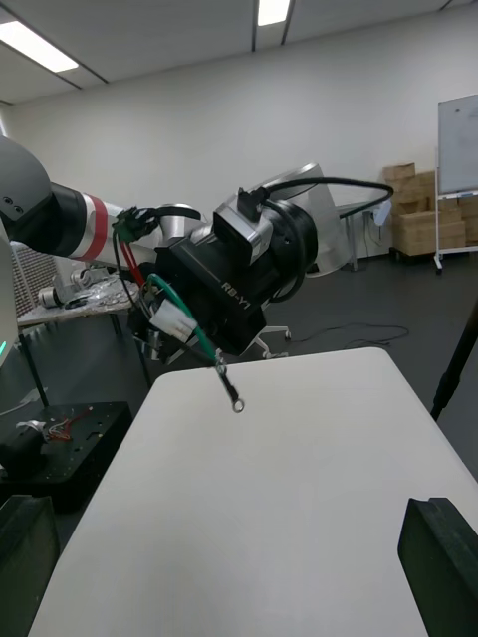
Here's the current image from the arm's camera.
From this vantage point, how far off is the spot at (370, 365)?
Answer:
approximately 44 in
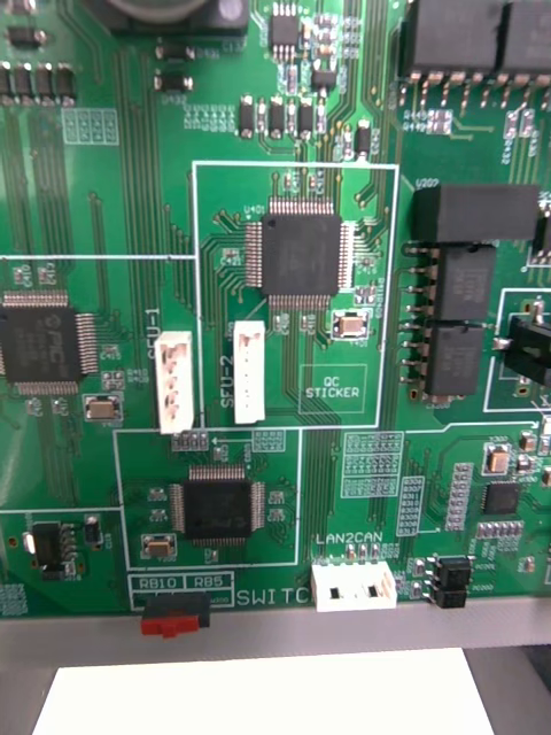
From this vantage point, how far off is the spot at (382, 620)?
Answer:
approximately 3 in
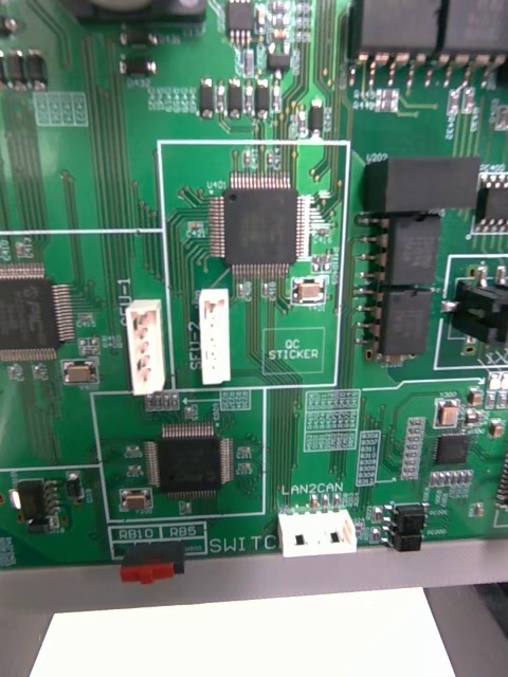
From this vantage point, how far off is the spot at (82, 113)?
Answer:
approximately 2 in
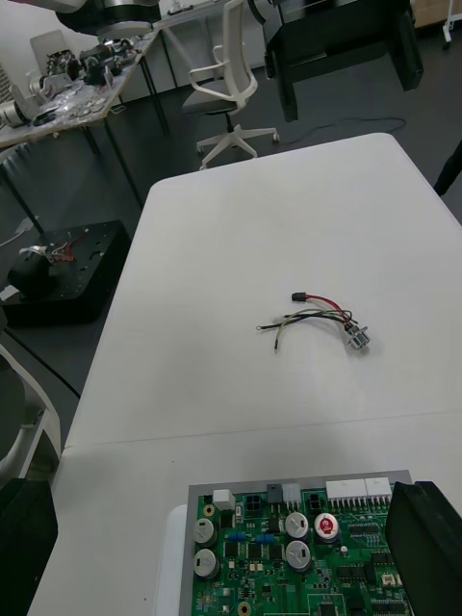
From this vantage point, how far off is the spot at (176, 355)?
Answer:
approximately 26 in
